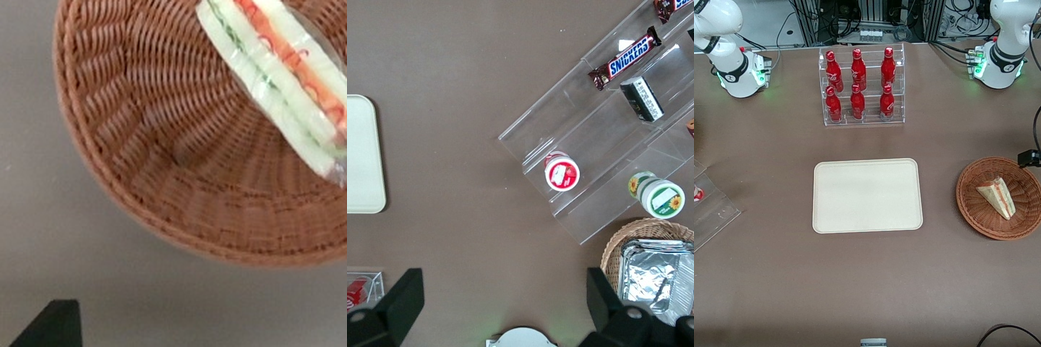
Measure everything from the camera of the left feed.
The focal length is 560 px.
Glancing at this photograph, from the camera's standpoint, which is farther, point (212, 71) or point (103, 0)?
point (212, 71)

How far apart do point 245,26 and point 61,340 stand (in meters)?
0.242

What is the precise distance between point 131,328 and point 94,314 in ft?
0.116

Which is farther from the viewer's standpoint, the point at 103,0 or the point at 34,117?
the point at 34,117

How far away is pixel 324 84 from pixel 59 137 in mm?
234

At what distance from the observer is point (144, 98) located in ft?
1.389

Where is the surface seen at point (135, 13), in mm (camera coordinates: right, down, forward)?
(-26, -113, 399)

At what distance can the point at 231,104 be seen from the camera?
410mm

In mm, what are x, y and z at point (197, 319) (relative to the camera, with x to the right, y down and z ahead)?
(24, 129, 515)

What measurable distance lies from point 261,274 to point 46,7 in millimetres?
273

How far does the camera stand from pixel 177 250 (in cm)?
48.8

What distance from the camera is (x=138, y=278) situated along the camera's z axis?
506mm

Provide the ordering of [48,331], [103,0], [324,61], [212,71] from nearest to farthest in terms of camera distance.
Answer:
[48,331]
[324,61]
[103,0]
[212,71]

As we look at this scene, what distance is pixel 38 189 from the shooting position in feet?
1.585

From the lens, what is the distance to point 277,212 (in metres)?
0.435

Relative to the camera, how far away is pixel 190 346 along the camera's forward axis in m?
0.530

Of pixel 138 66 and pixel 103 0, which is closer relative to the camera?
pixel 103 0

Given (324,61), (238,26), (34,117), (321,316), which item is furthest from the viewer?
(321,316)

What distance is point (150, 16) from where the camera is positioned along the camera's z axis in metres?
0.395

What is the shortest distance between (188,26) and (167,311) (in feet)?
0.846

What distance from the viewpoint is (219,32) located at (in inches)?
13.89

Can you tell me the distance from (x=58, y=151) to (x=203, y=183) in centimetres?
11.7

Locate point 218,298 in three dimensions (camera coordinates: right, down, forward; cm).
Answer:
(4.1, 11.0, 50.3)
